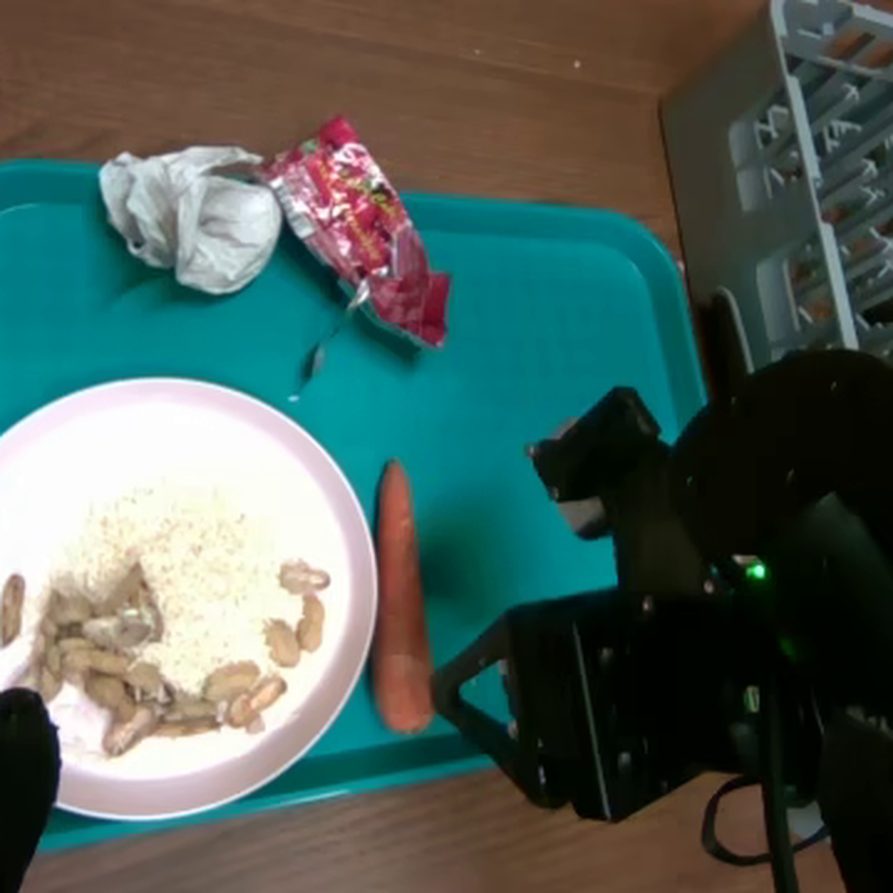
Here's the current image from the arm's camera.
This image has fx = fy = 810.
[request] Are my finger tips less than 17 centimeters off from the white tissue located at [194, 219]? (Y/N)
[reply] N
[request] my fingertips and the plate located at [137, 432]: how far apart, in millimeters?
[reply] 307 millimeters
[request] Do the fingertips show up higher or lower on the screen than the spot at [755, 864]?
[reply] higher
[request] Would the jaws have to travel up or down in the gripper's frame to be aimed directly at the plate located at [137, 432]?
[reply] down
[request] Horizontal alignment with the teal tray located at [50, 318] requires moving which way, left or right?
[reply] left
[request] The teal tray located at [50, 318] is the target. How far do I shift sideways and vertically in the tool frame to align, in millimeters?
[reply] left 183 millimeters, then down 39 millimeters
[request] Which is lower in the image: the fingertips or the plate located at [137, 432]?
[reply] the fingertips
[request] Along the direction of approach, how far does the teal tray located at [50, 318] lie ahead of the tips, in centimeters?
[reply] 29 centimeters
